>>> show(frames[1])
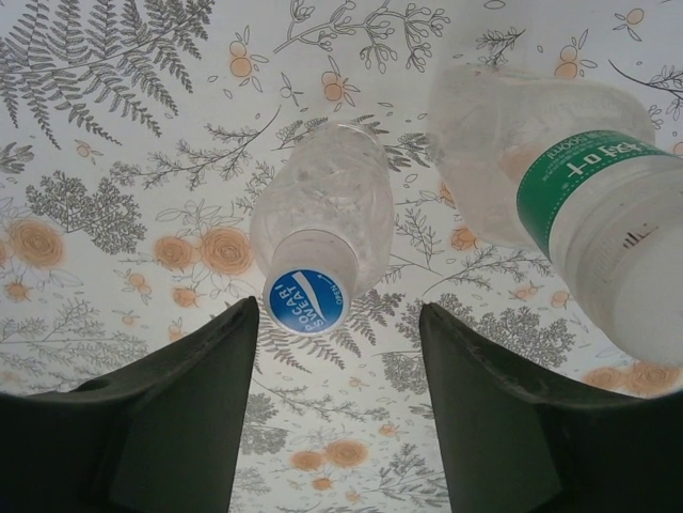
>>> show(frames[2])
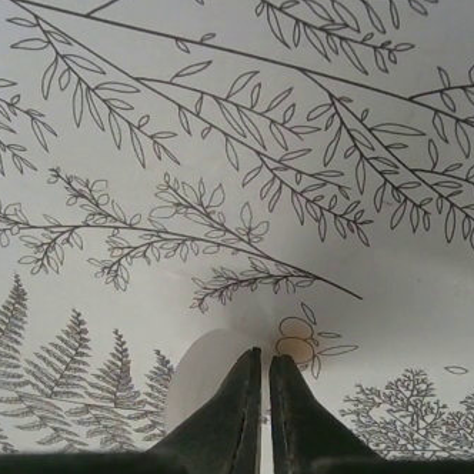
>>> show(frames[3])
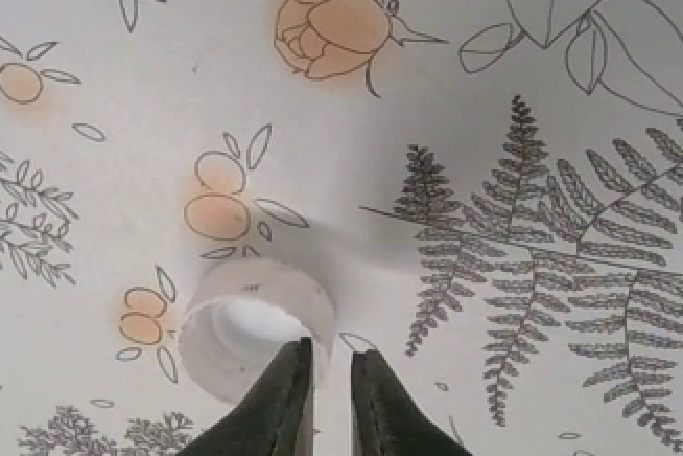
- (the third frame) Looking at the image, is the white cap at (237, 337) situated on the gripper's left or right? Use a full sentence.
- The white cap at (237, 337) is positioned to the gripper's left.
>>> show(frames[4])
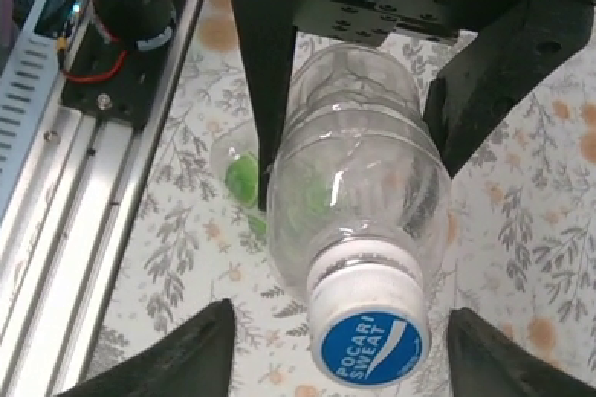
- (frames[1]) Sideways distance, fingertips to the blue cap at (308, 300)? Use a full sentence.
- The left-right offset of the blue cap at (308, 300) with respect to the end effector is 0.010 metres left.
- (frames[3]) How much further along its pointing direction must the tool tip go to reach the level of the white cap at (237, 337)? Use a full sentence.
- The white cap at (237, 337) lies ahead of the gripper tips, along the gripper axis, by 0.018 metres.
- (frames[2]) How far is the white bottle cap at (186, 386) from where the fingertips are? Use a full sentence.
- From the end effector fingertips to the white bottle cap at (186, 386) it is 0.031 metres.
